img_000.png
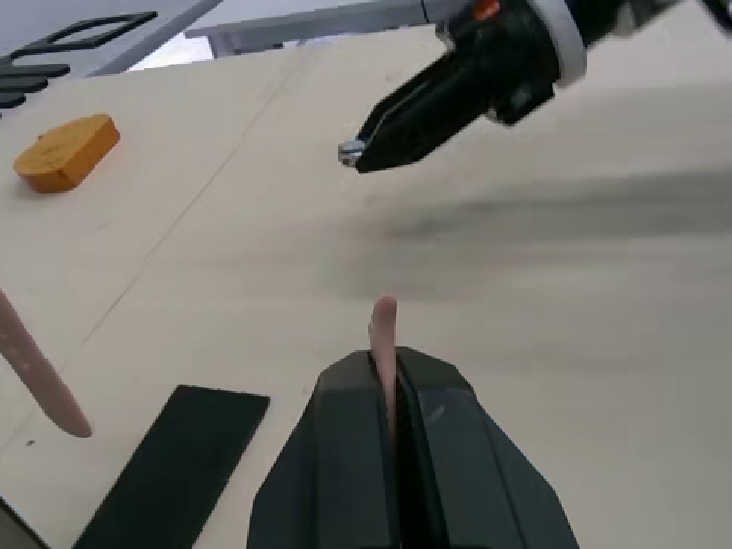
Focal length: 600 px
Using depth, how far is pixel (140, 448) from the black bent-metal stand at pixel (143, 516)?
4.0 cm
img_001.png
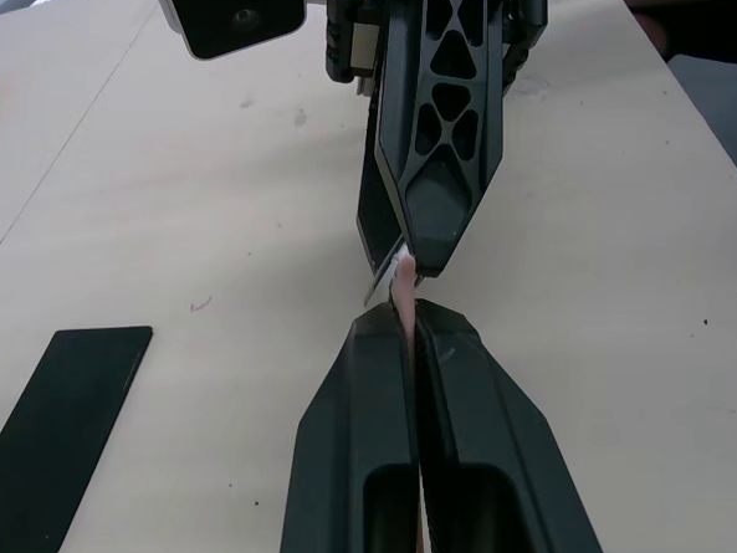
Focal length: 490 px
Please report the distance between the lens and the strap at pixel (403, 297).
8.9 cm
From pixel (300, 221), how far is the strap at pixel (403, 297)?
17.2 cm
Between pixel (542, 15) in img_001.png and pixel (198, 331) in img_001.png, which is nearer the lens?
Pixel (542, 15) in img_001.png
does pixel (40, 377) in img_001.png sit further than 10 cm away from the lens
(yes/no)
Yes
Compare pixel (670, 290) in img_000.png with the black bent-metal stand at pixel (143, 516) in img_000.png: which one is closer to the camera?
The black bent-metal stand at pixel (143, 516) in img_000.png
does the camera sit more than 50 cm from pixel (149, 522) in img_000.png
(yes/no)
No
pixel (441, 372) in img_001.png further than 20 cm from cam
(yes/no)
No
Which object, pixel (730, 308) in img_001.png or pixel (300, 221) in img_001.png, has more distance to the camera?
Pixel (300, 221) in img_001.png
